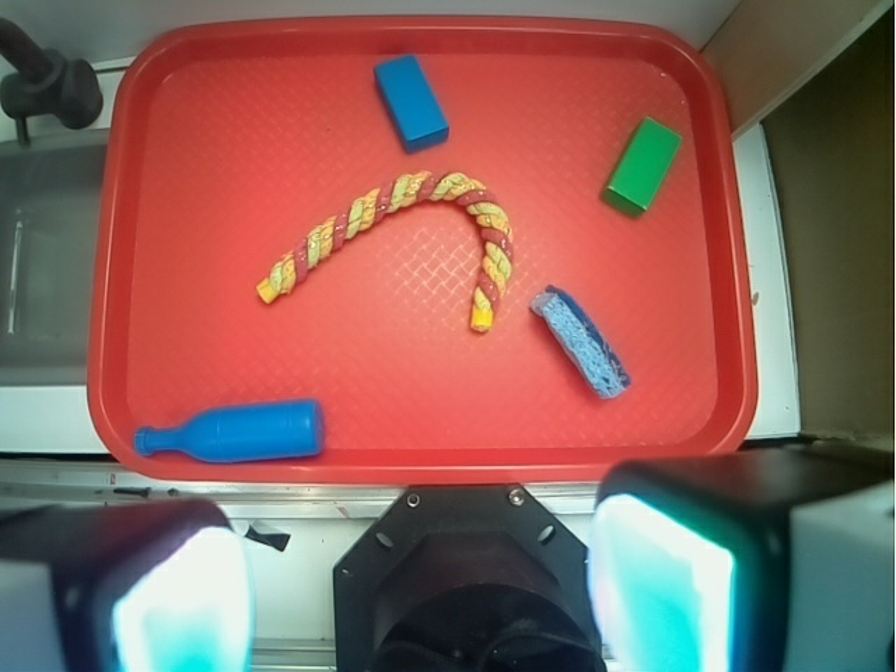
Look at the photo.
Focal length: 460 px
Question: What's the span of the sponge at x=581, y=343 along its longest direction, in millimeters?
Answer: 74

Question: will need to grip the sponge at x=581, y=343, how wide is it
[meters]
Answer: 0.022

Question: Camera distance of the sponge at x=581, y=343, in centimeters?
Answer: 26.6

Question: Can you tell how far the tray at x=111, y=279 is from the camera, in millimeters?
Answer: 288

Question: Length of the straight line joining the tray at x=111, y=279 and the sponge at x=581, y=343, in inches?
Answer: 11.7

